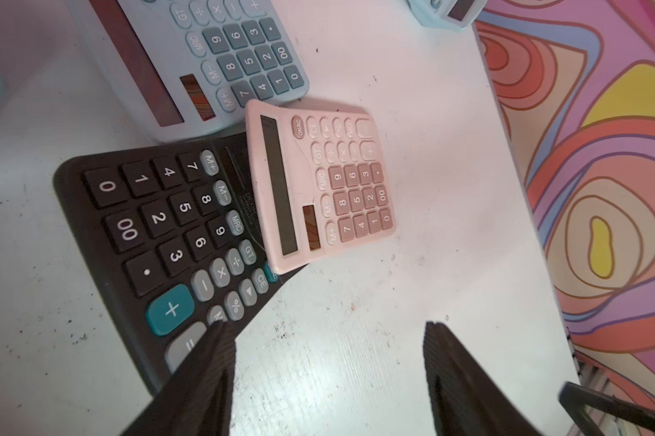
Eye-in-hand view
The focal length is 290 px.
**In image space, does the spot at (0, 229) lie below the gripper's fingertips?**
No.

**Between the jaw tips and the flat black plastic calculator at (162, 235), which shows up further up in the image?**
In the image, the flat black plastic calculator at (162, 235) appears further up.

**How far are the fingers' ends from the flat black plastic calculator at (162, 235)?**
The gap between the jaw tips and the flat black plastic calculator at (162, 235) is about 11.6 centimetres.

